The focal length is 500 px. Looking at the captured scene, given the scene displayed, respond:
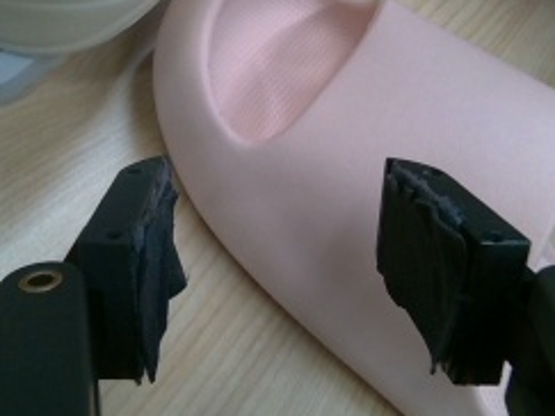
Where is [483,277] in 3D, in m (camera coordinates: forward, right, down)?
(0.078, 0.030, 0.010)

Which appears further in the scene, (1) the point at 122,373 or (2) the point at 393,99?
(2) the point at 393,99

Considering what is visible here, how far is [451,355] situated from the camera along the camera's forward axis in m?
0.083

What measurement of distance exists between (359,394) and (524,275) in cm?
11.6

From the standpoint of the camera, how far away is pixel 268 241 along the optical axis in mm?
154

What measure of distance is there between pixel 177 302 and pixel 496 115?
11.1cm

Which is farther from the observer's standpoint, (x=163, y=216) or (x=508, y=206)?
(x=508, y=206)

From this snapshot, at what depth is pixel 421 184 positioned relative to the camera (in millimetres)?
95

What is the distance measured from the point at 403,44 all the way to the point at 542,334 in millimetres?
110

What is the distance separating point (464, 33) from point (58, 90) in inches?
8.91

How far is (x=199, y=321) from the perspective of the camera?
0.161m

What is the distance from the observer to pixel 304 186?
14.5 cm

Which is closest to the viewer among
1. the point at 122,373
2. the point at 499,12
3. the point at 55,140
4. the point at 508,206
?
the point at 122,373

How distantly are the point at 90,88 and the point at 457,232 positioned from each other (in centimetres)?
13.7

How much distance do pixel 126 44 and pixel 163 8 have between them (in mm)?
26

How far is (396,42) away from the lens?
0.518 feet

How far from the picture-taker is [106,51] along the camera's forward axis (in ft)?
0.578

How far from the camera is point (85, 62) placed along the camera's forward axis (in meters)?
0.171

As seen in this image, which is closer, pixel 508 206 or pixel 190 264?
pixel 508 206

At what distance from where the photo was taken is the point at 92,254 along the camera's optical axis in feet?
0.233

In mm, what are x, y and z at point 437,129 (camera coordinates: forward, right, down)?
(143, 44, -22)

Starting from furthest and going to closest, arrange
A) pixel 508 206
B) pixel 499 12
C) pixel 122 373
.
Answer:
pixel 499 12 > pixel 508 206 > pixel 122 373

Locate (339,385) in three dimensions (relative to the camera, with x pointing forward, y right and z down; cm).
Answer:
(17.8, 2.1, 6.2)
